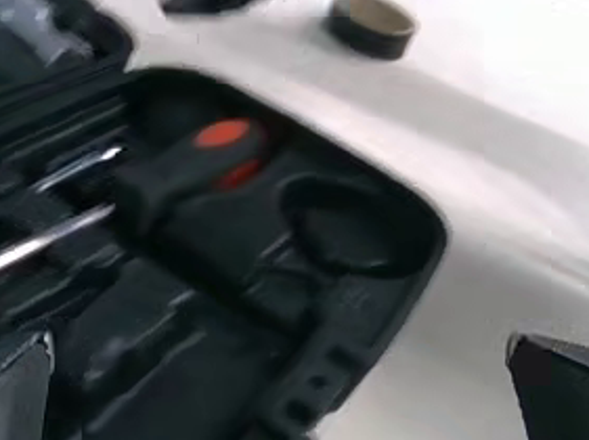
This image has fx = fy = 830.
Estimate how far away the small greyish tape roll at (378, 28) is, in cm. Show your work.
Physical span ~ 4.6 cm
Endpoints: (330, 9), (410, 41)
Span in the image = sqrt((410 - 330)**2 + (41 - 9)**2) = 86 px
Distance from the camera = focal length * physical span / span in the image = 830 * 4.6 / 86 = 44.4 cm
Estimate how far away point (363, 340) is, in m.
0.236
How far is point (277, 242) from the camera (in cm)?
26.4
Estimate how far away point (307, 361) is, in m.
0.224
